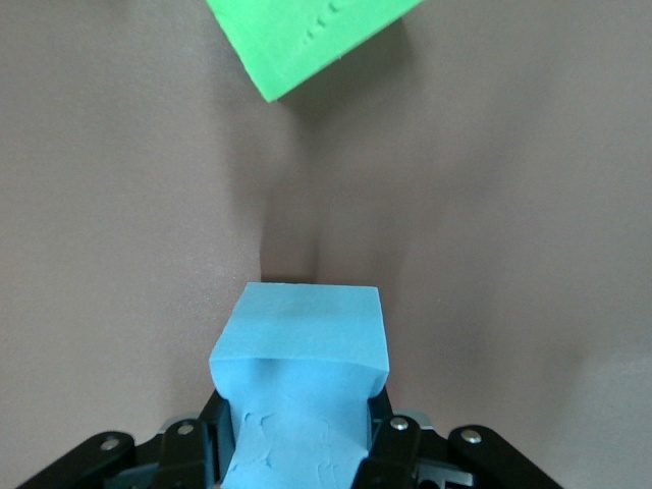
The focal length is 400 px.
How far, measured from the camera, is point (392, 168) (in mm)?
180

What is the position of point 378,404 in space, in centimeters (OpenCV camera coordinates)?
(1.6, 5.2, 12.9)

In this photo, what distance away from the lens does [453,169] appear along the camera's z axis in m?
0.18

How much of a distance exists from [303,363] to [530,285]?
0.14m

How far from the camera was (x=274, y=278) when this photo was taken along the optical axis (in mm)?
196

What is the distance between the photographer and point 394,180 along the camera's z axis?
0.596 ft

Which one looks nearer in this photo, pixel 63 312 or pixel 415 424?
pixel 415 424

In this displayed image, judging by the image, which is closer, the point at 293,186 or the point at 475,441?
the point at 475,441

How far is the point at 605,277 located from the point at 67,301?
0.909ft

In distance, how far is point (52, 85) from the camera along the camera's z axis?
15.9 cm

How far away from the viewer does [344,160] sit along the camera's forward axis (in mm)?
177

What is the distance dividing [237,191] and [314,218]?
0.122 feet

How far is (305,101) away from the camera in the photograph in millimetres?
167

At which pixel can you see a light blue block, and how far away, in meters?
(300, 336), 0.134 meters

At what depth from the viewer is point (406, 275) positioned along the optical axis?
0.20m

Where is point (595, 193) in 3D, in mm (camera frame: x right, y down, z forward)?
(130, -26, 190)

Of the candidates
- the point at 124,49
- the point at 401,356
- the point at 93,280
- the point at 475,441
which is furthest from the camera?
the point at 401,356

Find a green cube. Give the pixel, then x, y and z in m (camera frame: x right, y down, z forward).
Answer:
[306, 35], at (-0.006, -0.057, 0.106)
